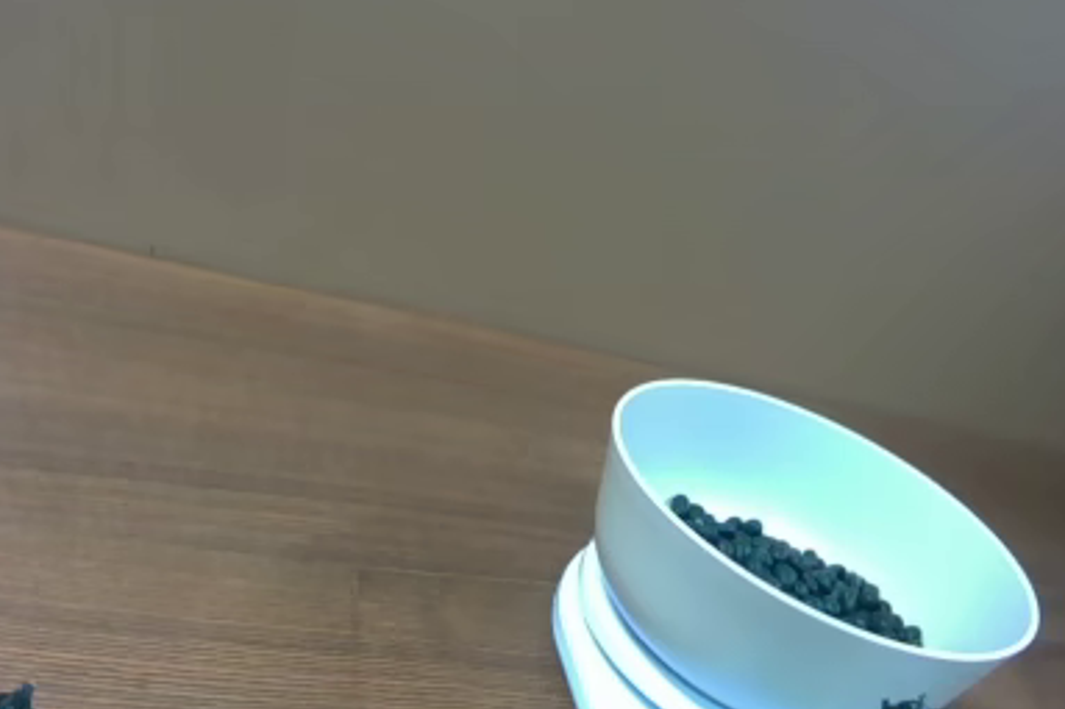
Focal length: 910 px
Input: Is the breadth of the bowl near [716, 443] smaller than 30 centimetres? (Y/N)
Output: Y.
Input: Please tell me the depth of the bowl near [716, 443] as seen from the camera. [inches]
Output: 16.1 inches.
